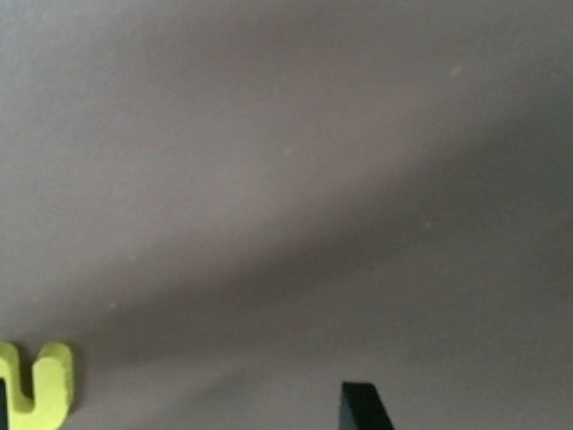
From this vantage point, how far off is point column 427, row 244 in millimeters? Reply in plain English.
Answer: 190 mm, roughly.
Roughly how far is point column 427, row 244 from point column 62, row 96 in the actual scene in millimeters? Reply in plain English.
Answer: Around 102 mm, point to point.
In this picture, how far from the camera is point column 62, row 96 in millimeters? Reply in plain English.
Answer: It's about 169 mm away.
What distance is point column 75, row 345 from the camera at in millimeters? Reply in plain English.
Answer: I'd say 190 mm.
How long would a straight line from point column 528, row 150 to point column 337, row 85 be in millimeters? Reply in plain English.
Answer: It's about 53 mm.
Is point column 528, row 150 nearer than 380 mm to the camera or not? Reply YES or NO.
Answer: YES.
quick q: point column 167, row 55 under 90 mm from the cam? Reply YES or NO.
Answer: NO.
